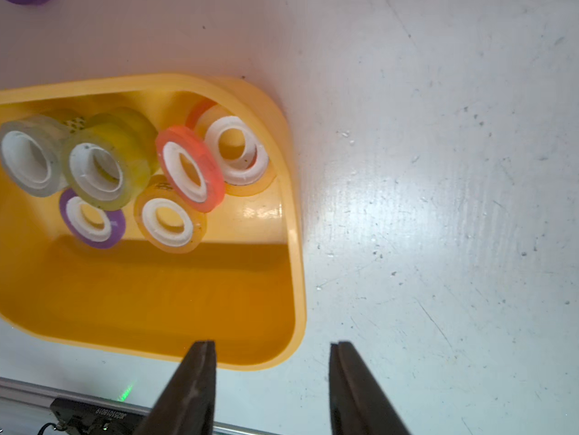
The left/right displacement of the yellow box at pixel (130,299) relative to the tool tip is 12 cm left.
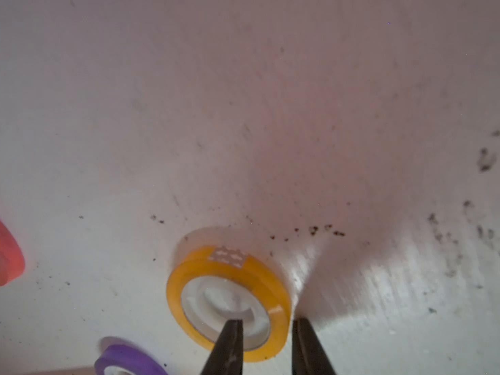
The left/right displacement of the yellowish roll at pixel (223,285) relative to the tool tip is 2 cm left.
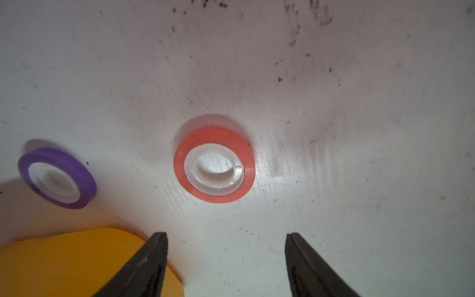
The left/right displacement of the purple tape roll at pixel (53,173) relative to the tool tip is 15 cm left.
